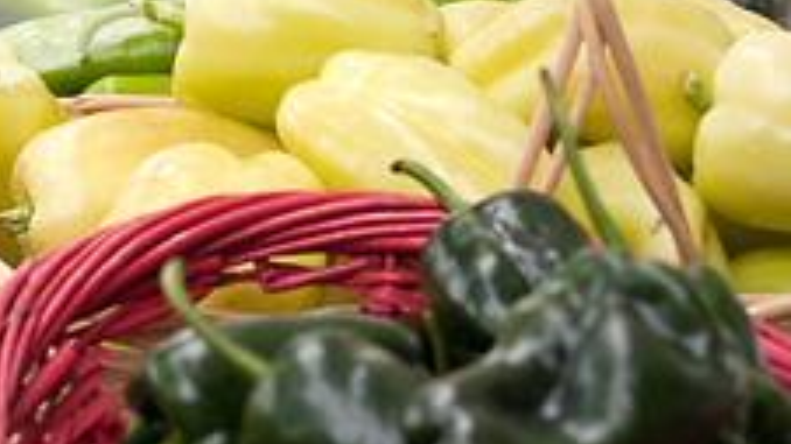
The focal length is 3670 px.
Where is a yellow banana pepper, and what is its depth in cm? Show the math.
Location: (649, 36)
Opposite edges: (456, 50), (715, 61)
Apparent size = sqrt((715 - 456)^2 + (61 - 50)^2) = 259 px
True size: about 10.5 cm
Distance from the camera = focal length * true size / apparent size = 3670 * 10.5 / 259 = 148.8 cm
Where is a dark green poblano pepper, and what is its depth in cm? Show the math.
Location: (222, 382)
Opposite edges: (127, 400), (404, 319)
Apparent size = sqrt((404 - 127)^2 + (400 - 319)^2) = 289 px
True size: about 9.7 cm
Distance from the camera = focal length * true size / apparent size = 3670 * 9.7 / 289 = 123.2 cm
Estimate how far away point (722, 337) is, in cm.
119.4
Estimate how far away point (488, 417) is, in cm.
117.9
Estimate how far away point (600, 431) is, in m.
1.174
